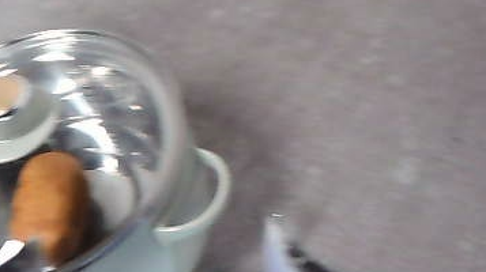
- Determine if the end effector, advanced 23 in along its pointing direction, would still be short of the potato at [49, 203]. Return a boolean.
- false
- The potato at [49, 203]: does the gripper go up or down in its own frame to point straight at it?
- In the tool frame, the vertical direction toward the potato at [49, 203] is down.
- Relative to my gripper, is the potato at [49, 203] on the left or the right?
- The potato at [49, 203] is positioned to the gripper's left.
